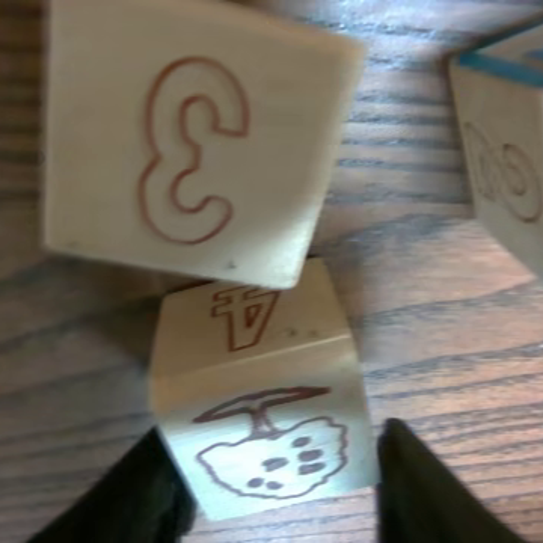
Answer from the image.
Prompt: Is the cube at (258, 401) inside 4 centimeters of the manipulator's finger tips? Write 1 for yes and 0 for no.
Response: 1

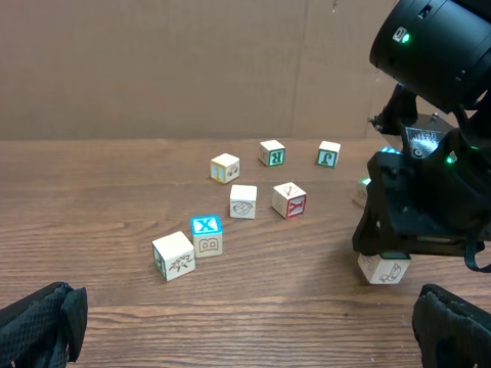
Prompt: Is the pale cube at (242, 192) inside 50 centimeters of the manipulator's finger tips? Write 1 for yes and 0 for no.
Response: 1

